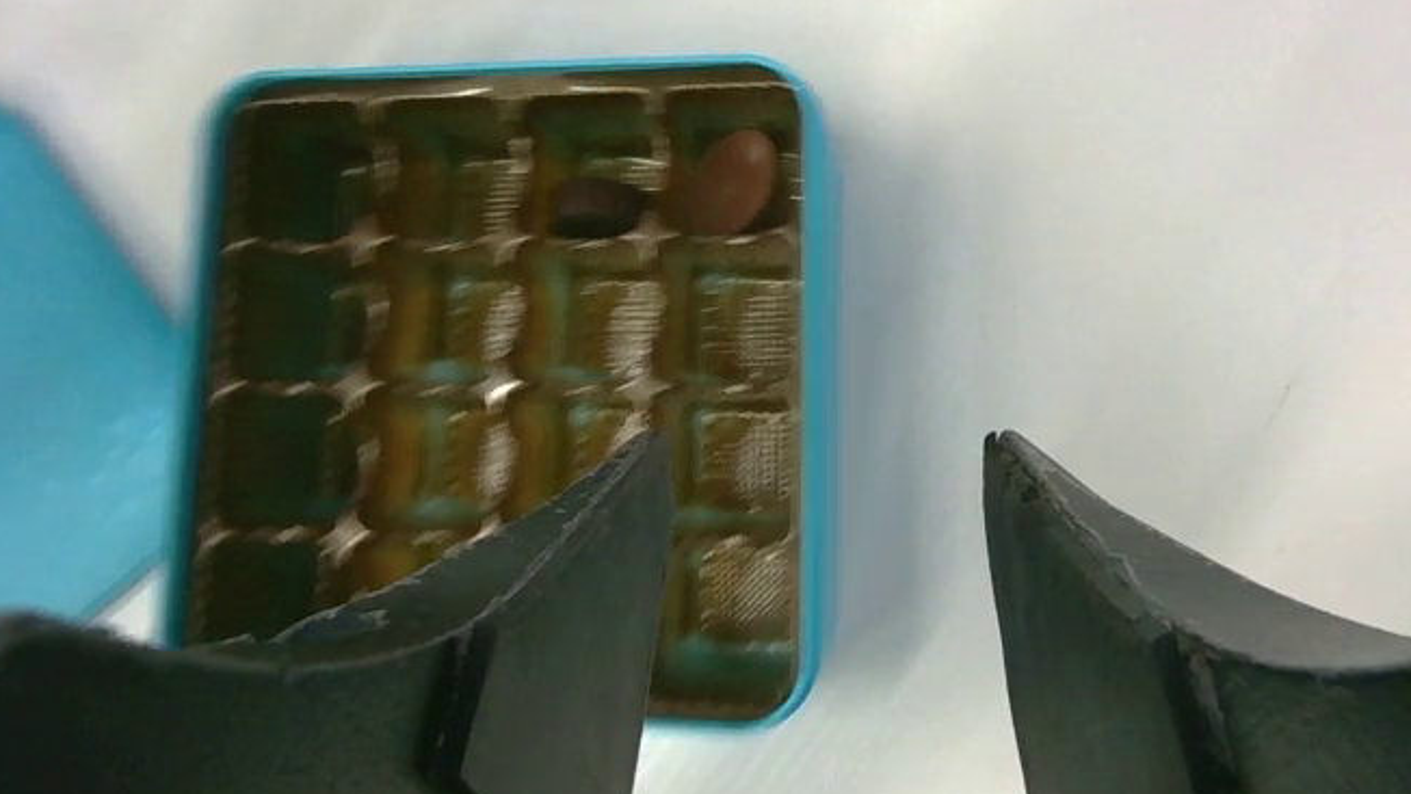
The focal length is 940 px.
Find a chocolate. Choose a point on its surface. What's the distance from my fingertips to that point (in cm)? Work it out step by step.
Where the fingertips would meet: pixel (824, 448), depth ~ 15.0 cm
Chocolate: pixel (600, 204), depth ~ 28.5 cm
Forward = object depth - fingertip depth = 28.5 - 15.0 = 13.5 cm
Right of the fingertips ~ -7.0 cm
Down from the fingertips ~ -5.9 cm
Distance = sqrt(forward**2 + right**2 + down**2) = sqrt(13.5**2 + (-7.0)**2 + (-5.9)**2) = 16.3 cm
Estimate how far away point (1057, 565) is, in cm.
9.9
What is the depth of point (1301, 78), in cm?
30.3
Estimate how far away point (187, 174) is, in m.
0.333
